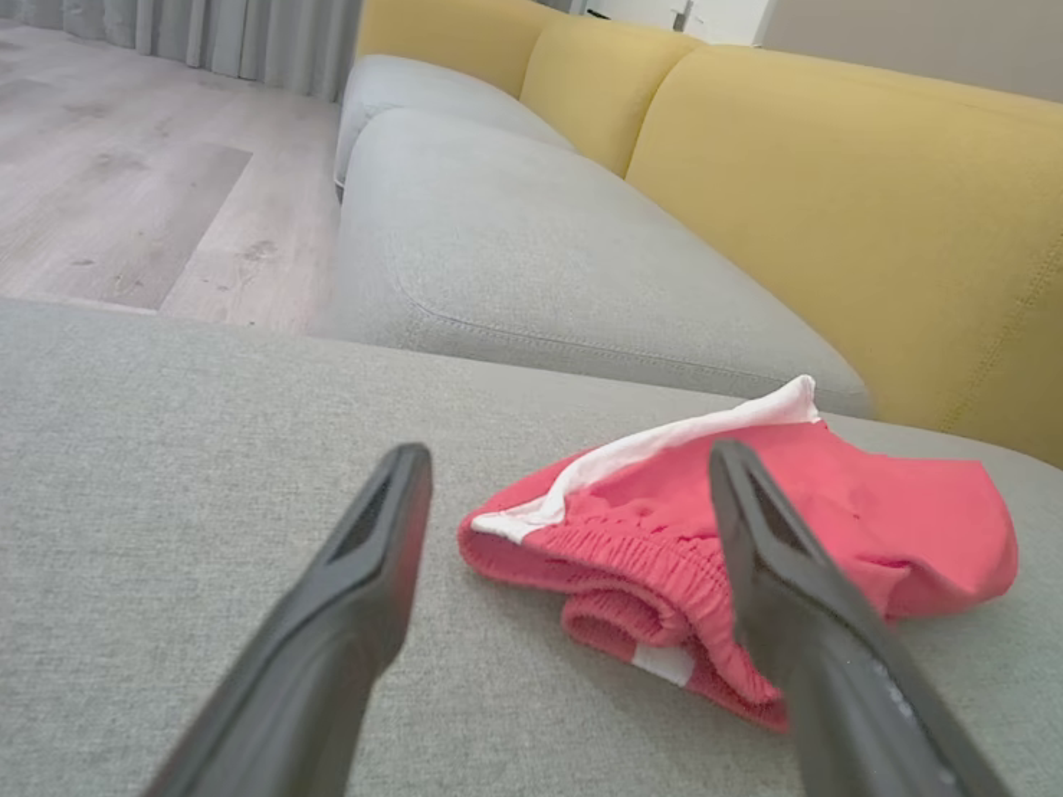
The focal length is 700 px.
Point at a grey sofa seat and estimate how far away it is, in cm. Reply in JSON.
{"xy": [166, 443], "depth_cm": 26.9}
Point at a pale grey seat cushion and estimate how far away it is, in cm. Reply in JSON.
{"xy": [517, 263], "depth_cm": 69.6}
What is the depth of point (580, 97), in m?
1.973
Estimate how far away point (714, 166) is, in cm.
128.3
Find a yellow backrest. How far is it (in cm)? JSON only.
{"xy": [997, 238], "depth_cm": 73.0}
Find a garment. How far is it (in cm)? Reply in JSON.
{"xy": [600, 530], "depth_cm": 22.7}
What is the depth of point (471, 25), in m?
2.510
